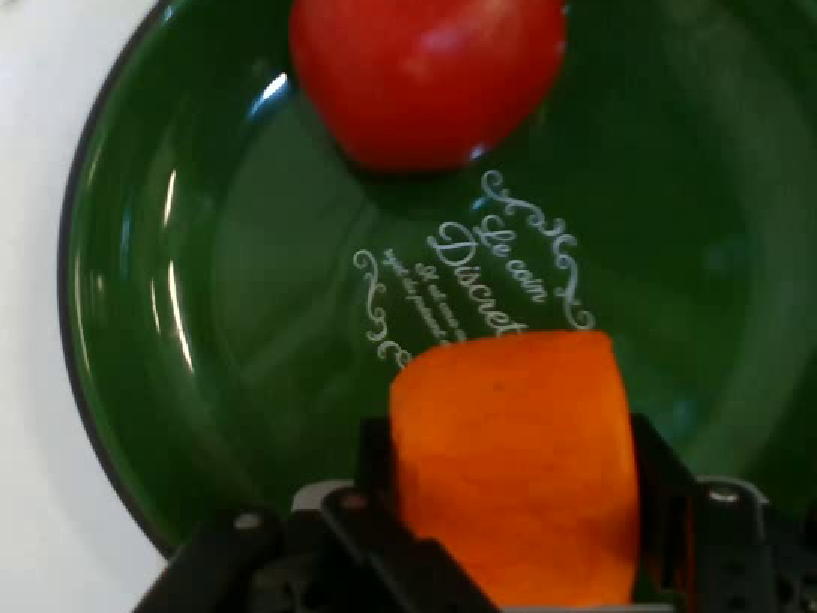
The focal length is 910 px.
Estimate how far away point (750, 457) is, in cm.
23.9
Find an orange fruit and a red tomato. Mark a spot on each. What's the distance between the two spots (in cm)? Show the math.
Orange fruit: at (517, 463), depth ≈ 15.6 cm
Red tomato: at (427, 42), depth ≈ 20.9 cm
Offset across the image ≈ 8.8 cm
Depth offset = 20.9 - 15.6 = 5.3 cm
Distance = sqrt(offset across the image^2 + depth offset^2) = sqrt(8.8^2 + 5.3^2) = 10.3 cm
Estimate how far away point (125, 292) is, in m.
0.26
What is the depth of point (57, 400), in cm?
28.2
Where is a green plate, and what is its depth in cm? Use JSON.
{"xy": [188, 304], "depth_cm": 26.8}
